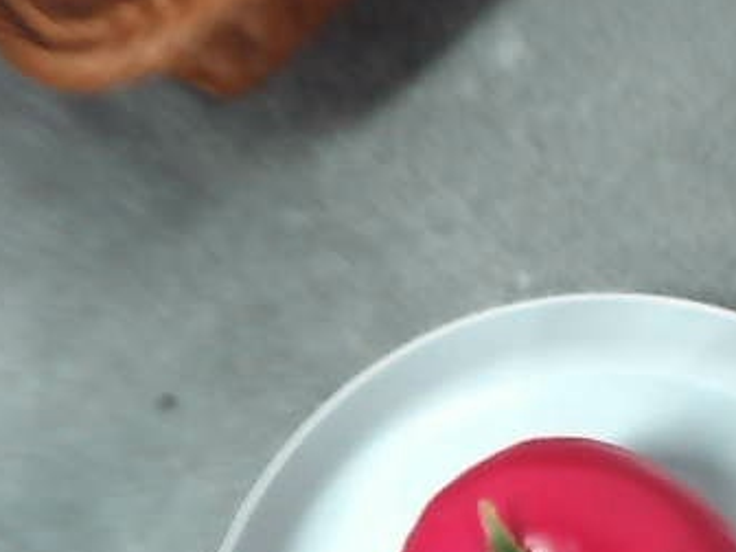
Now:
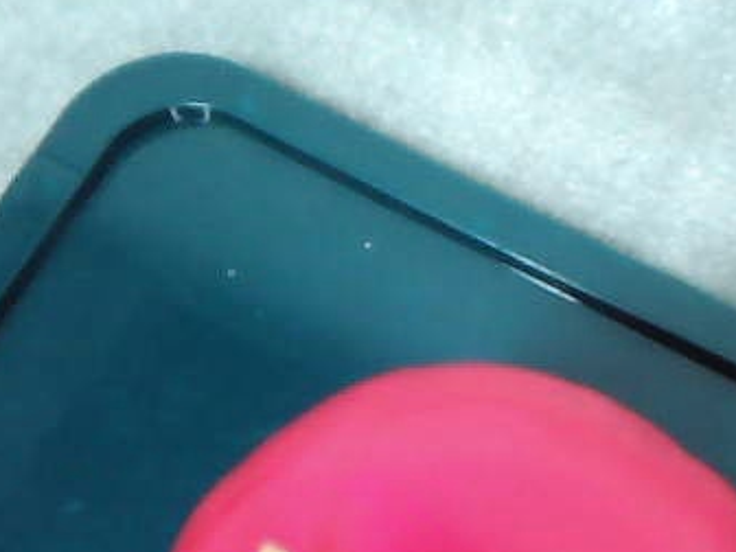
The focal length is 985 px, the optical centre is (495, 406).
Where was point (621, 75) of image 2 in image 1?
out of view
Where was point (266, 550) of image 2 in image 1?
moved
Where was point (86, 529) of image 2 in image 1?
out of view
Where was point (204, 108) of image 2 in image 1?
out of view
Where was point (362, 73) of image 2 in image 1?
out of view
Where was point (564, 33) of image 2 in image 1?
out of view
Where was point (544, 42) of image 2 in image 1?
out of view
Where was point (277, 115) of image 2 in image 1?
out of view
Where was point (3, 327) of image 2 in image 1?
out of view
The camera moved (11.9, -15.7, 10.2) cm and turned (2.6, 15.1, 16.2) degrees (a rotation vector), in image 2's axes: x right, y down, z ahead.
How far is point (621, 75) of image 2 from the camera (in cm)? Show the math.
In image 1: out of view, so can't triangulate
Depth by eye ≈ 19.2 cm
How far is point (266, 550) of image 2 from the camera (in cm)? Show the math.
In image 1: it moved, so can't triangulate
Depth by eye ≈ 9.2 cm
